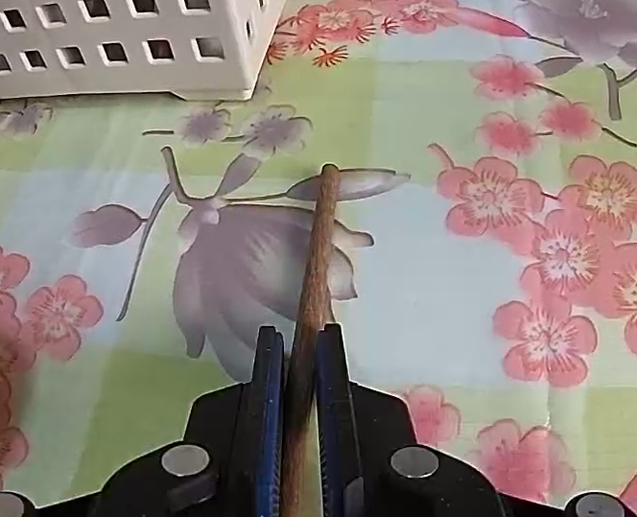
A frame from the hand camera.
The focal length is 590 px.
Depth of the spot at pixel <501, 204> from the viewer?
15.6 cm
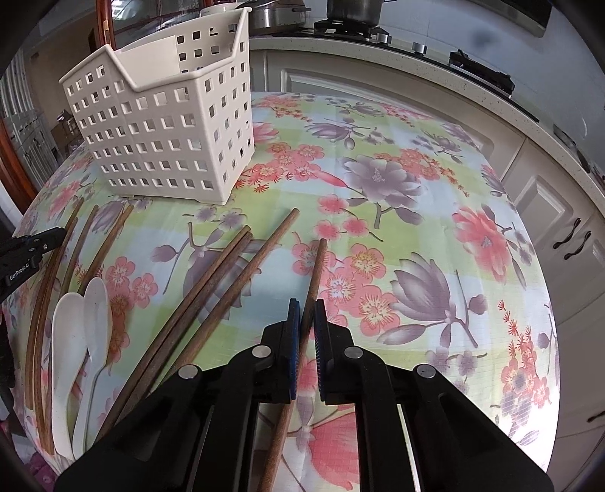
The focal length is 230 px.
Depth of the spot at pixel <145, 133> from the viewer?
12.0 cm
